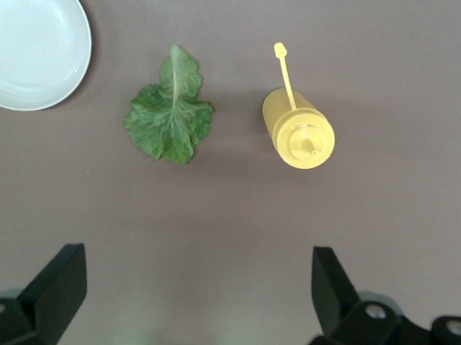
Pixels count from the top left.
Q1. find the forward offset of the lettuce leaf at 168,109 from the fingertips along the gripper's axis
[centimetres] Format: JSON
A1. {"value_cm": 38.6}

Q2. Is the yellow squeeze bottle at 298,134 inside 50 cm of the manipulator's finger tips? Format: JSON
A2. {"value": true}

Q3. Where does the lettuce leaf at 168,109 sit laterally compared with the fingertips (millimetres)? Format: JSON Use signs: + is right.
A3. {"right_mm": -70}

